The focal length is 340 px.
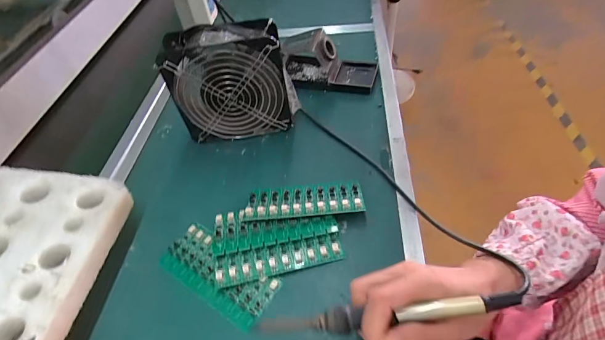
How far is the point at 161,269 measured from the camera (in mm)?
388

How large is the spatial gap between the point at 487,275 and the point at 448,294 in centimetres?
6.4

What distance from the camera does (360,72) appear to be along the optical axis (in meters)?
0.577

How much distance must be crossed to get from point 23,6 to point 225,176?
92.4 cm

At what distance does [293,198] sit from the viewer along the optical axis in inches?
16.38

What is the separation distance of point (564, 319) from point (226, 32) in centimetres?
44.9

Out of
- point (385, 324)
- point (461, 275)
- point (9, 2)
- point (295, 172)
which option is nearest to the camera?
point (385, 324)

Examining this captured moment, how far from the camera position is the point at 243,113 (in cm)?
47.5

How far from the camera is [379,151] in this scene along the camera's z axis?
46.4 cm

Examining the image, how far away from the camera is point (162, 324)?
0.343m

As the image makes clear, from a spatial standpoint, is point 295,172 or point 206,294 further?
point 295,172

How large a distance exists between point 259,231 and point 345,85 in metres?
0.285

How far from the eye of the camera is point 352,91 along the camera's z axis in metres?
0.551

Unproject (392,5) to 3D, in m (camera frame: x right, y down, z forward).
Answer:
(0.409, -0.744, 1.555)

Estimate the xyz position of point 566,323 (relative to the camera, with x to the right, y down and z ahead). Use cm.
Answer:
(22.5, 13.1, 29.2)

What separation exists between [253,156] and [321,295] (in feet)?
0.724

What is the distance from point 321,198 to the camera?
0.411m

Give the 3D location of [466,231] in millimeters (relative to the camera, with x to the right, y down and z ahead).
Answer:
(912, 342, 1914)

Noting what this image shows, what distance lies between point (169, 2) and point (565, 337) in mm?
750

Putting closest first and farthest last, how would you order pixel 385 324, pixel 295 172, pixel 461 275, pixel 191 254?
pixel 385 324, pixel 461 275, pixel 191 254, pixel 295 172

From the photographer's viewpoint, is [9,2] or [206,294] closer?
[206,294]

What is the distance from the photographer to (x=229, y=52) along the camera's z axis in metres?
0.405

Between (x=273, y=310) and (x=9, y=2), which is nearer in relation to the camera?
(x=273, y=310)
